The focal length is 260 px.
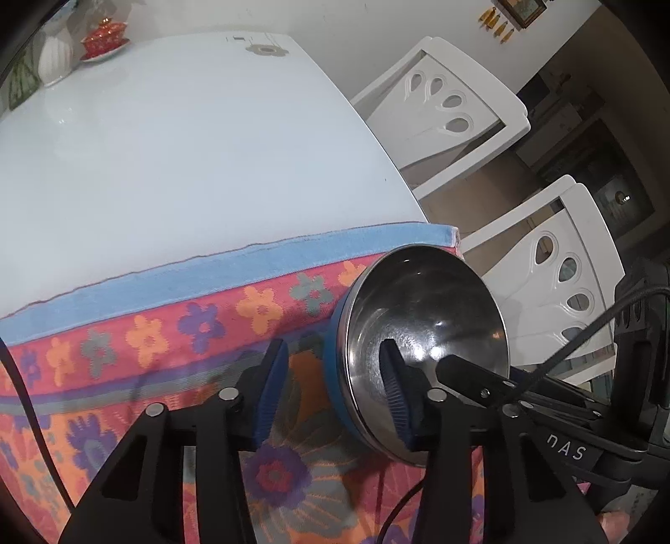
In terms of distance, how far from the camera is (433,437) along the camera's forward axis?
0.06 m

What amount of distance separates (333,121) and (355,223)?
16.6cm

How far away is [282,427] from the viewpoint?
0.13m

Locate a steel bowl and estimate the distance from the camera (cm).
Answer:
(423,334), 15.7 cm

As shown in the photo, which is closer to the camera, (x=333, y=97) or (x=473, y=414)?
(x=473, y=414)

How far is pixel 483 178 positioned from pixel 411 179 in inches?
96.84

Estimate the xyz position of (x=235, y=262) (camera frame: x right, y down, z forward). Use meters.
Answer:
(-0.064, -0.011, 0.163)

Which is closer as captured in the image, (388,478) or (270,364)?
(270,364)

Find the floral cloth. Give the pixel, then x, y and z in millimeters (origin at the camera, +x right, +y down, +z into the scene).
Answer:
(168, 334), at (-97, 33, 127)

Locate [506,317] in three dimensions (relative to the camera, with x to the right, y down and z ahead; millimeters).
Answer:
(333, 73, 409)

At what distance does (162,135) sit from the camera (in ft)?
0.61

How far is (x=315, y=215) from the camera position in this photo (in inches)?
8.27

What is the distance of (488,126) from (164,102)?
1.718ft

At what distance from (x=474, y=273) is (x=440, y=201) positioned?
1784 millimetres

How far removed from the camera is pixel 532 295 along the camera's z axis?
0.37 m

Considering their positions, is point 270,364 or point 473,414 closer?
point 473,414

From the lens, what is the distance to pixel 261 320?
0.500 feet

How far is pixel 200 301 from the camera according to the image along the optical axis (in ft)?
0.47

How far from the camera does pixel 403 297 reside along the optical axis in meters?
0.15

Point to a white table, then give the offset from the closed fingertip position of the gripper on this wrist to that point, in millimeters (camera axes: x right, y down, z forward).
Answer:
[188,146], offset (-136, -161, 62)
